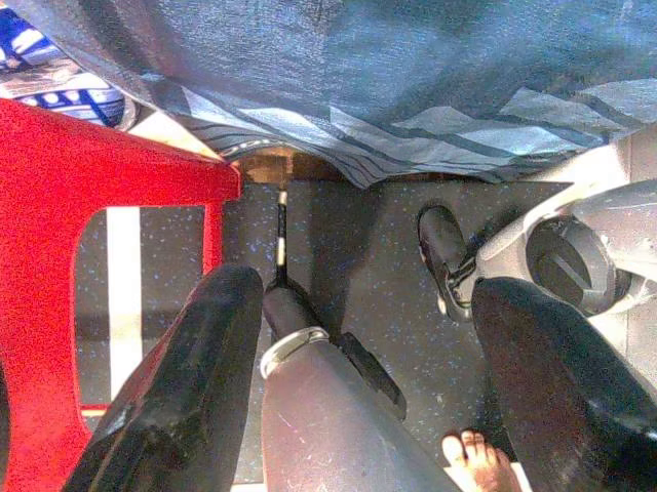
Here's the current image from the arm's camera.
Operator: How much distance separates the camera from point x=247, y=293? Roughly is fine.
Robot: approximately 9 cm
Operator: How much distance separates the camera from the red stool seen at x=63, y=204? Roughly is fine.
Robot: approximately 25 cm
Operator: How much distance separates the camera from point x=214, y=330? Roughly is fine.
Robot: approximately 7 cm
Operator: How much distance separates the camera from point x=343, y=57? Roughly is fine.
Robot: approximately 25 cm
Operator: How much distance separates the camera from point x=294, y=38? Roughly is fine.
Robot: approximately 24 cm
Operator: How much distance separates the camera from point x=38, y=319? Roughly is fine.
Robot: approximately 23 cm
